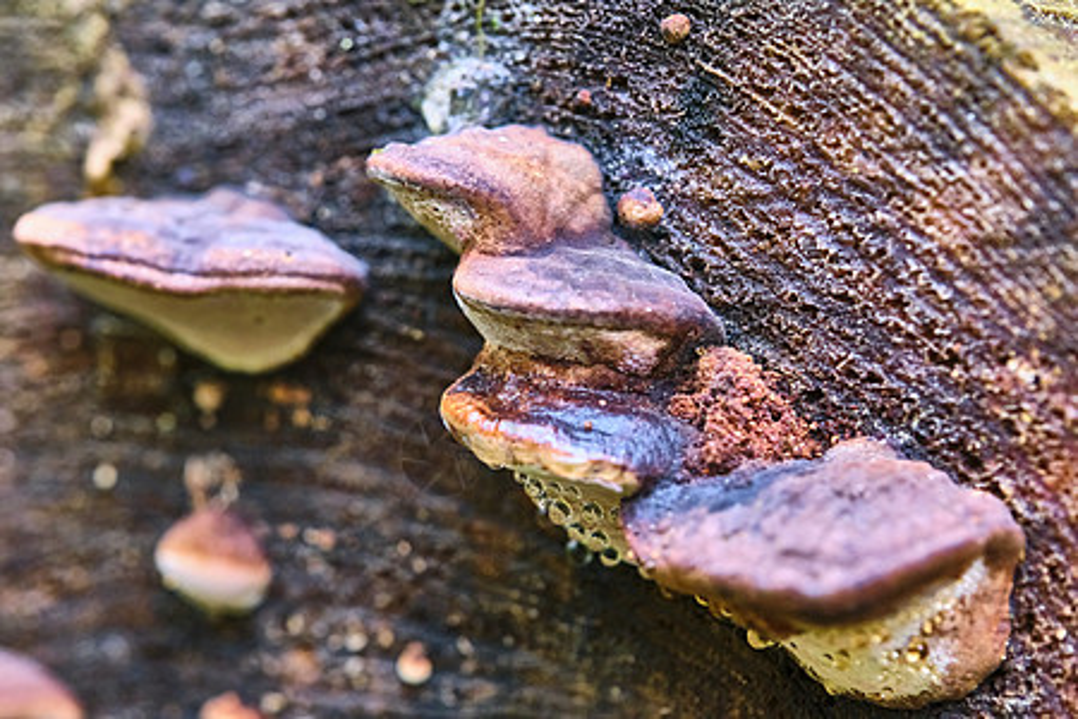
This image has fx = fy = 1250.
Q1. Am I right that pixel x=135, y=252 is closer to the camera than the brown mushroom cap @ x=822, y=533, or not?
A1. no

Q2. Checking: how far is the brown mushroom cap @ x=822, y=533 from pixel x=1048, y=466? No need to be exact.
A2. roughly 5 cm

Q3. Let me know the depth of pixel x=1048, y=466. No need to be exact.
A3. roughly 21 cm

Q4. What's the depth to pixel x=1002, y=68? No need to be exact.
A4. roughly 21 cm

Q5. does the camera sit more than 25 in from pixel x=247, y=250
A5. no

